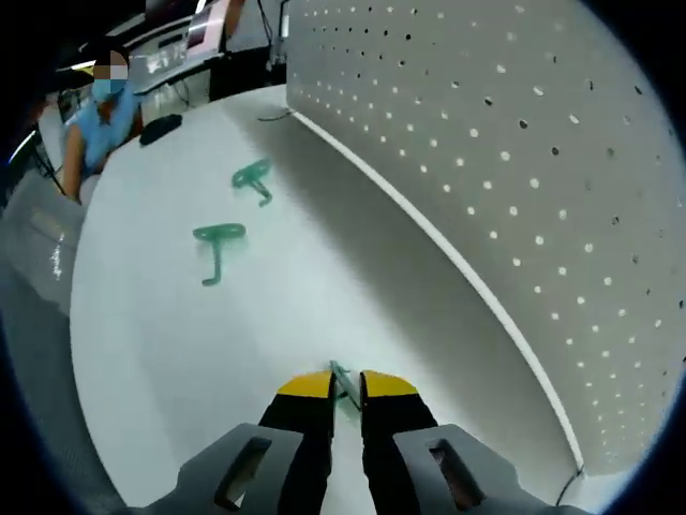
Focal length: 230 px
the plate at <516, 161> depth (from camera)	9.7 centimeters.
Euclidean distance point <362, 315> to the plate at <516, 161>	14.1 centimeters.
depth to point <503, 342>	14.5 centimeters.
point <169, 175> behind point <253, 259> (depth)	4.6 centimeters.
